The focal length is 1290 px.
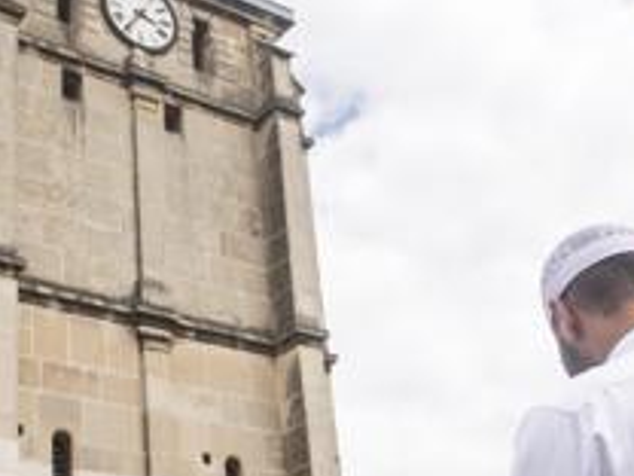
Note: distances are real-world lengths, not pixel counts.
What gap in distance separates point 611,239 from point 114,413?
52.1ft

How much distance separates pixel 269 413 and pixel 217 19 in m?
7.40

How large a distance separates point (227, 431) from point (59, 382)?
9.40 ft

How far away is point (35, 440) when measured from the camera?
672 inches

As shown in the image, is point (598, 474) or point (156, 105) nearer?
point (598, 474)

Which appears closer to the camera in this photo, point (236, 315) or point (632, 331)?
point (632, 331)

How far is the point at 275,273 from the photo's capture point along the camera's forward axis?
21.2 meters

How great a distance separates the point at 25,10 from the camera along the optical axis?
19.8 metres

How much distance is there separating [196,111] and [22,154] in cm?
374

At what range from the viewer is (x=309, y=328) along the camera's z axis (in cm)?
2042

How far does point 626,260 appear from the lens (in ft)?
9.18

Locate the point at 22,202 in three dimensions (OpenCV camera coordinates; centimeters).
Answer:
(-427, -51, 1861)

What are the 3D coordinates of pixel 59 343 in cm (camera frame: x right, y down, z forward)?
(-362, 147, 1803)

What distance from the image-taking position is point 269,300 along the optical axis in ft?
69.0

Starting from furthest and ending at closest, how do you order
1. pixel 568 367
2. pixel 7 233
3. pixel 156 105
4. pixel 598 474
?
pixel 156 105 > pixel 7 233 > pixel 568 367 > pixel 598 474

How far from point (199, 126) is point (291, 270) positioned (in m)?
2.97

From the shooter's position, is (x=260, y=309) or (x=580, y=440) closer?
(x=580, y=440)

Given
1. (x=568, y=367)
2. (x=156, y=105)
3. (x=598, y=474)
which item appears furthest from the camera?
(x=156, y=105)

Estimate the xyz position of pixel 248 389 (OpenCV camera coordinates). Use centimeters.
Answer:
(-107, 234, 1996)

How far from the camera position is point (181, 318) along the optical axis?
19.5 m

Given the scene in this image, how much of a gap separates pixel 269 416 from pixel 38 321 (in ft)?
13.4

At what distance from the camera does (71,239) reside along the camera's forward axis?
62.2ft

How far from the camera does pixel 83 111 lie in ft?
66.1
